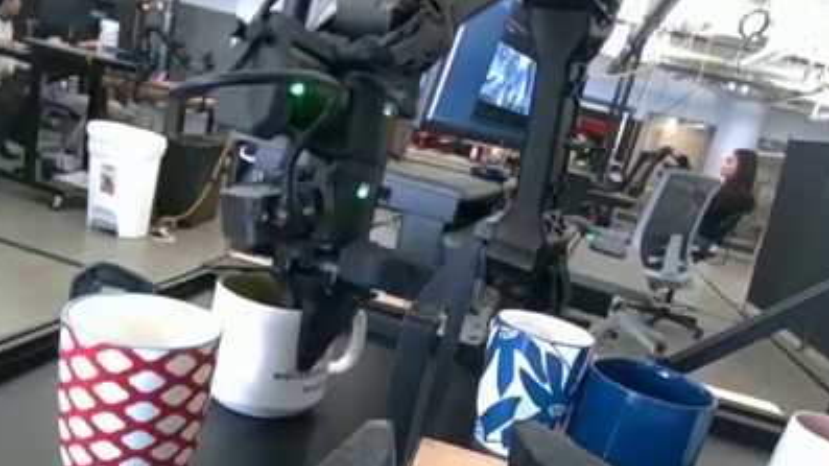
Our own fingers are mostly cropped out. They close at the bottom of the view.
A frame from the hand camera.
The side of the gripper that the patterned mug at (136, 400) is on is the left.
In this image, the depth of the patterned mug at (136, 400) is roughly 13.9 inches.
Compared with the jaws, the held mug at (270, 345) is off to the left.
